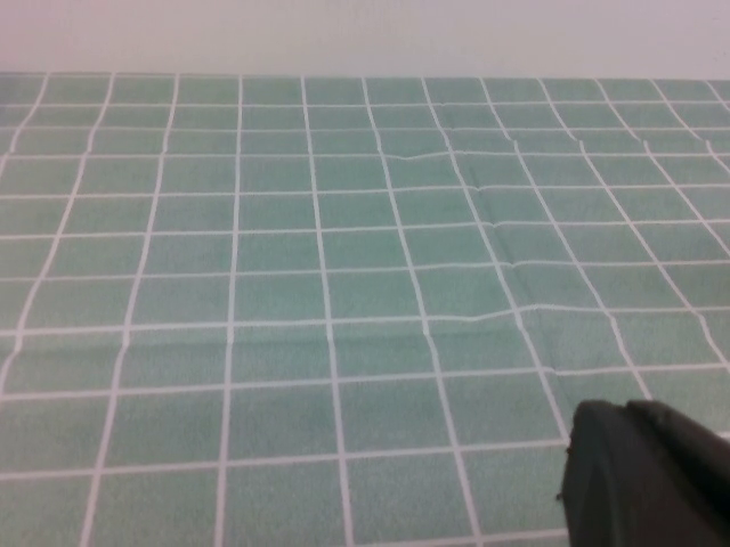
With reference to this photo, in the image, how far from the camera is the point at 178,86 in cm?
59.8

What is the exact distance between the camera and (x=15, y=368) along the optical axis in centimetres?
33.9

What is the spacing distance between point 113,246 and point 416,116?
0.27 metres

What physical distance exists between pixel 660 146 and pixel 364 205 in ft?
0.82

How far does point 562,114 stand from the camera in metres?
0.58

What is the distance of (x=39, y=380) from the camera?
333 millimetres

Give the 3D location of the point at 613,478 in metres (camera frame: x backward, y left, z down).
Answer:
(-0.088, -0.031, 0.025)

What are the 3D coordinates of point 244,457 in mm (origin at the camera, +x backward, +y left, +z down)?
(-301, 53, 77)

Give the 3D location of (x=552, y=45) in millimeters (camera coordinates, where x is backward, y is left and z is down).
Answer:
(-629, -166, -213)

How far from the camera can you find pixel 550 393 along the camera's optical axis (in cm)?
33.0

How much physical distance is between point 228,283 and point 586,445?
306 mm

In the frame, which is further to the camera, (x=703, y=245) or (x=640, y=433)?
(x=703, y=245)

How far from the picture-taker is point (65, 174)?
479mm

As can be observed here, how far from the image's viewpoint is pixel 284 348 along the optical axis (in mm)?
352

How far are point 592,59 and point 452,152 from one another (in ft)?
0.69

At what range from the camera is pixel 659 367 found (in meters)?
0.35

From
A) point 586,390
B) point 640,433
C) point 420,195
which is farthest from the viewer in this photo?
point 420,195

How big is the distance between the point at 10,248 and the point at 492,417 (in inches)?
11.65

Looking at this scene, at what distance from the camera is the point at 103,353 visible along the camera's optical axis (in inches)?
13.65

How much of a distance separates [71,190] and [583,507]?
1.426 ft

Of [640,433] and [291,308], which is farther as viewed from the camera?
[291,308]

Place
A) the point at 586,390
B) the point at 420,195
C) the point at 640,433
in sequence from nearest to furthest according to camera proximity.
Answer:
1. the point at 640,433
2. the point at 586,390
3. the point at 420,195

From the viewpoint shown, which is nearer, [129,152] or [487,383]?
[487,383]
